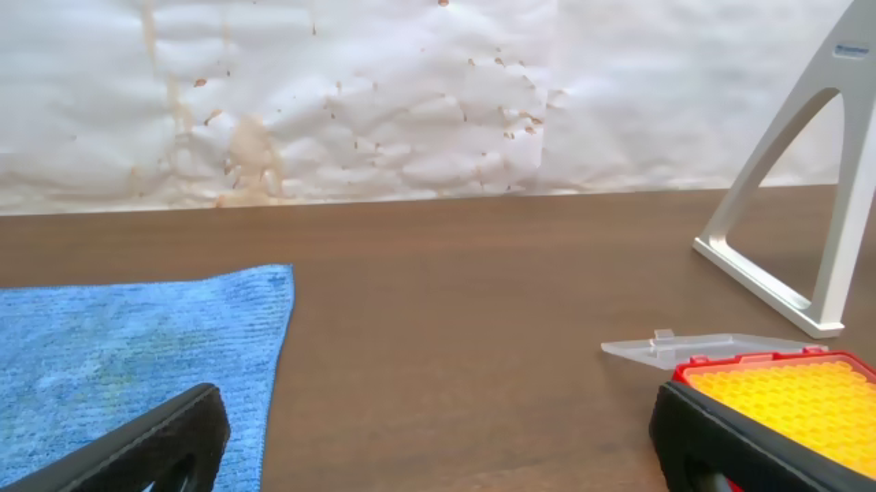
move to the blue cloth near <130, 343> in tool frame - Left by 25.2 cm, down by 15.2 cm, forward by 19.4 cm
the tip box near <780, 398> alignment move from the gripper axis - Right by 19.0 cm, down by 11.2 cm
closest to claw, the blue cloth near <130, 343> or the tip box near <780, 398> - The tip box
